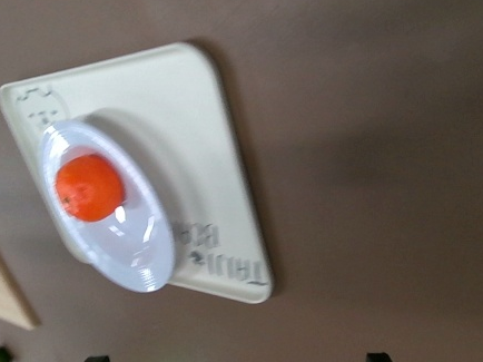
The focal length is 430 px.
(1) Which horizontal direction must the orange seen at (89,185) itself travel to be centred in the picture?
Solution: Right
(2) which direction does the plate seen at (128,245) have to move sideways to be centered in the pic?
Solution: Right
(3) Is the orange seen at (89,185) skinnier than 5 cm? (Y/N)
Solution: N
(4) To reach the orange seen at (89,185), which vertical direction in the picture must the plate seen at (128,245) travel?
Solution: Up
